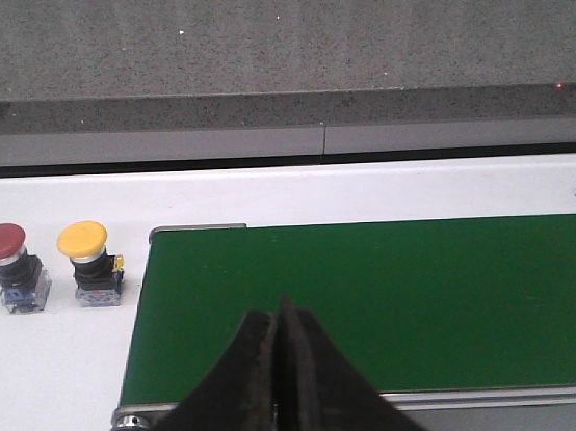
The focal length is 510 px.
Determine if the end effector, advanced 6.1 inches along its pointing direction, would still be short of the yellow button seen at x=82, y=239. -> Yes.
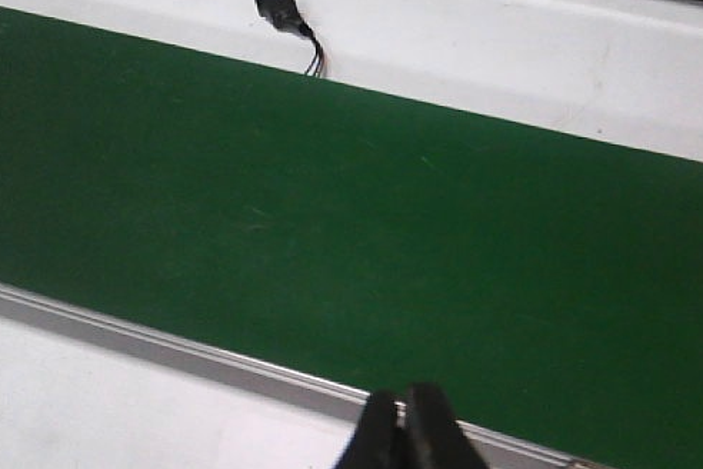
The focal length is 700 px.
Determine if the end effector, advanced 20 inches along its pointing direction, would still be short of the green conveyor belt. -> No.
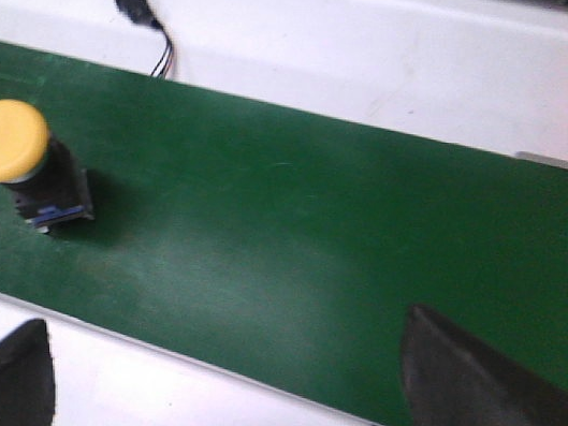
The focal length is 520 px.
Determine if the end effector, advanced 9 inches along its pointing direction, would still be short of the small black connector seen at x=132, y=4. -> Yes.
